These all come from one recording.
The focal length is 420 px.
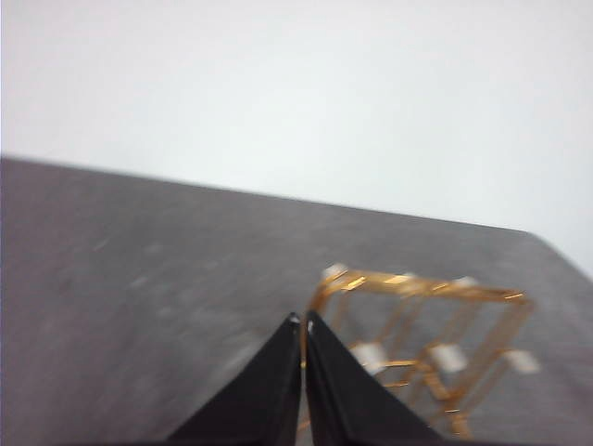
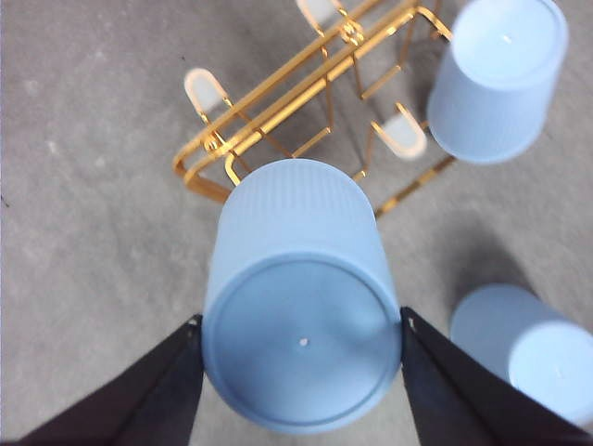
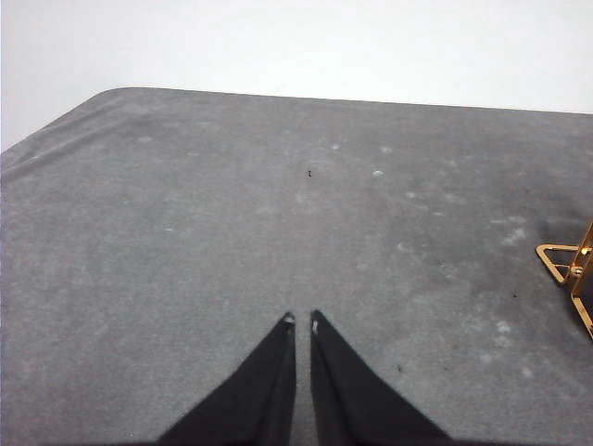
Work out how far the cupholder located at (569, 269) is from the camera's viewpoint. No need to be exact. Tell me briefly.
Depth: 32 cm.
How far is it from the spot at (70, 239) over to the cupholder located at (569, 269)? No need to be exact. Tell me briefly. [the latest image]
Around 39 cm, point to point.
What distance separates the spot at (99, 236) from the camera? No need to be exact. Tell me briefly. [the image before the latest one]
The depth is 41 cm.
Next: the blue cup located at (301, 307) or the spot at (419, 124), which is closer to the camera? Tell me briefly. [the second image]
The blue cup located at (301, 307) is nearer the lens.
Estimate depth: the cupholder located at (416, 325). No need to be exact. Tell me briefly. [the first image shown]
It's 63 cm away.
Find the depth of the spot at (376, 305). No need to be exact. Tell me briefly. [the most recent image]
Roughly 30 cm.
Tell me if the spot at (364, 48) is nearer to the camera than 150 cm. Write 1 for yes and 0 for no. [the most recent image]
1
